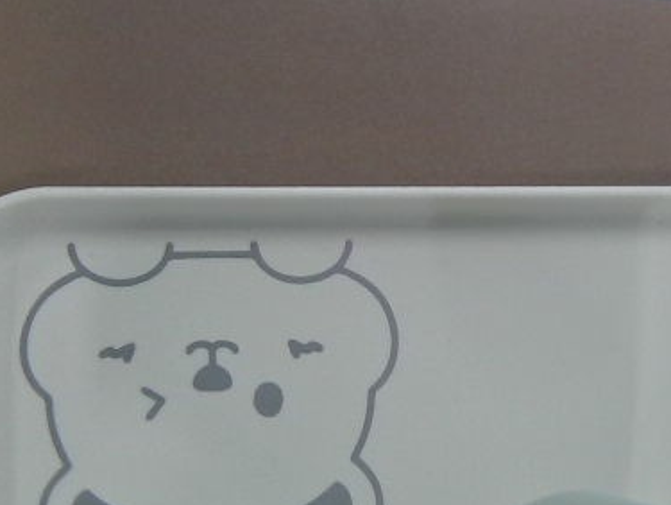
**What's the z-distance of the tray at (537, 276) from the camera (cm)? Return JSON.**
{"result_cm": 23}

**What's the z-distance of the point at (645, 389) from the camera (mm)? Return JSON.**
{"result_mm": 233}

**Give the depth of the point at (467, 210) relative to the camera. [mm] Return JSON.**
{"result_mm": 233}

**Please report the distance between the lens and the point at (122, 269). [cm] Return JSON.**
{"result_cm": 23}

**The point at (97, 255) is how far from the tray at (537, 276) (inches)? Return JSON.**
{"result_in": 5}

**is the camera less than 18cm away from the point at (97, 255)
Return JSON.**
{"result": false}

